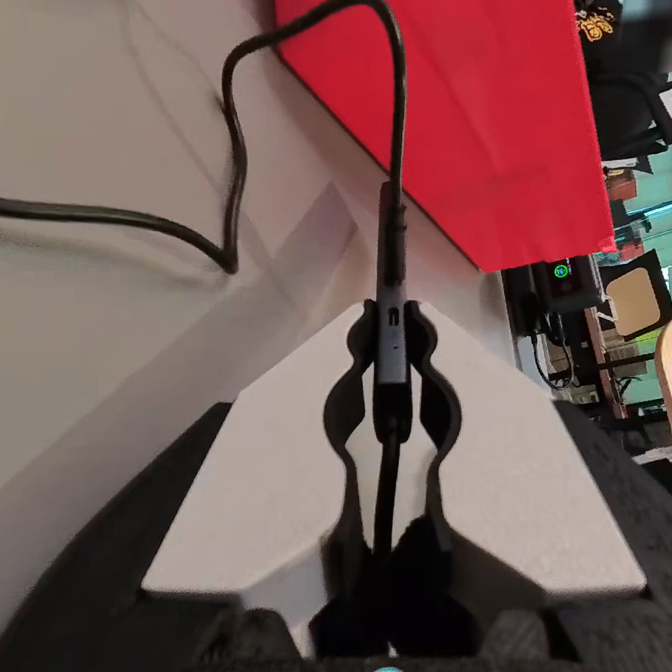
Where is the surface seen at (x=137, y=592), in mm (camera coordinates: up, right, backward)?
(-33, -24, -66)

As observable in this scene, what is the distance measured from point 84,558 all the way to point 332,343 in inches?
2.39

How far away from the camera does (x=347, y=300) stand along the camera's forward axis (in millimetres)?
198

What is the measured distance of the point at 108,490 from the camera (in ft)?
0.323

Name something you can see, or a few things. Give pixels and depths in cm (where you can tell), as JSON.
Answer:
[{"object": "black cable", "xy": [400, 97]}, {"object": "hub", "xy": [389, 339], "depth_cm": 12.1}]

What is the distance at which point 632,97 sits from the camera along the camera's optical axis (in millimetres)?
982

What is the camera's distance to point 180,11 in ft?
0.513

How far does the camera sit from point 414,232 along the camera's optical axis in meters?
0.287

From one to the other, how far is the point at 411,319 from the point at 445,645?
0.072 m

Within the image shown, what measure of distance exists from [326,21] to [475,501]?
17.4 cm

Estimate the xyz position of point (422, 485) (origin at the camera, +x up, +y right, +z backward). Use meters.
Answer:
(-0.067, 0.040, -0.214)

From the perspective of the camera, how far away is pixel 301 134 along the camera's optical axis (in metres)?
0.201

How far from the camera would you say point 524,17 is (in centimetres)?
17.3

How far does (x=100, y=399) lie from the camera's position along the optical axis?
0.102 m
